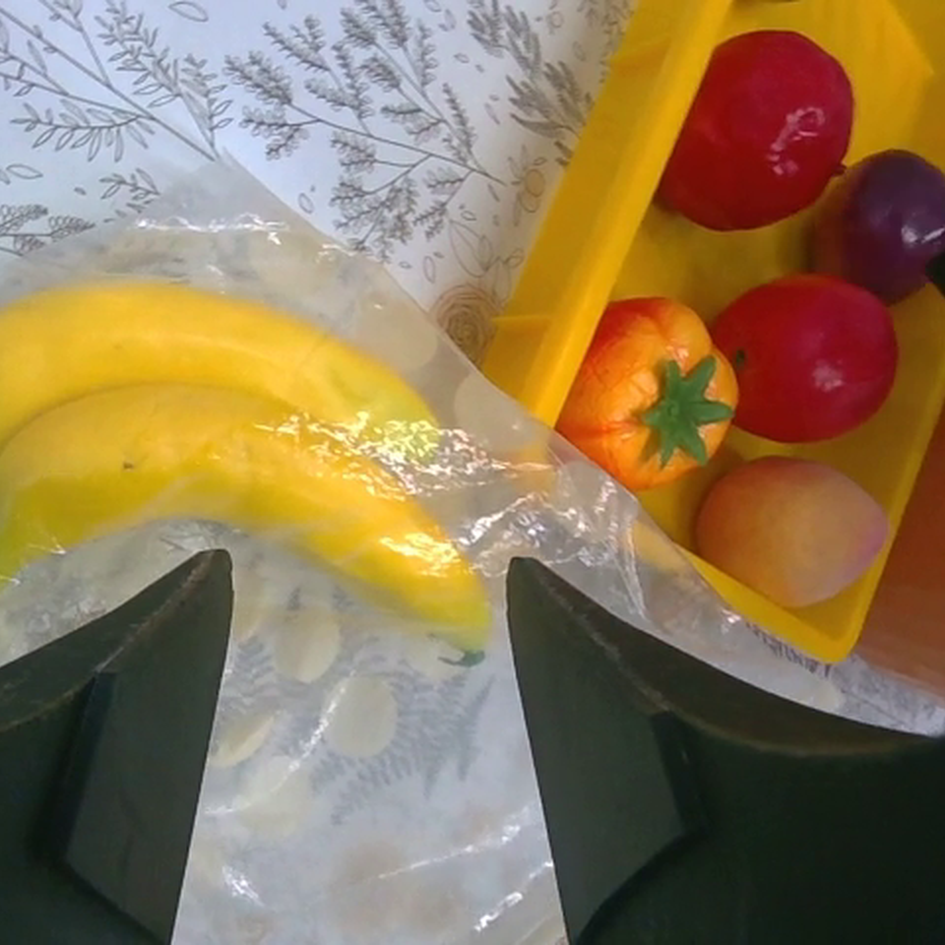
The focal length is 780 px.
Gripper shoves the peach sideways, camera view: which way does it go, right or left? right
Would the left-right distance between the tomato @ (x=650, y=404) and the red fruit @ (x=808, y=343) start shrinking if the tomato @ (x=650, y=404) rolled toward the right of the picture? yes
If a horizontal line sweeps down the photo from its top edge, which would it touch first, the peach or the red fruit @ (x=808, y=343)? the red fruit
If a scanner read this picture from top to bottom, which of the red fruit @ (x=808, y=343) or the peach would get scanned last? the peach
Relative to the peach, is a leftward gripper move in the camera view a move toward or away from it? away from
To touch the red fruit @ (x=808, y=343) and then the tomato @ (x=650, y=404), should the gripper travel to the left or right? left
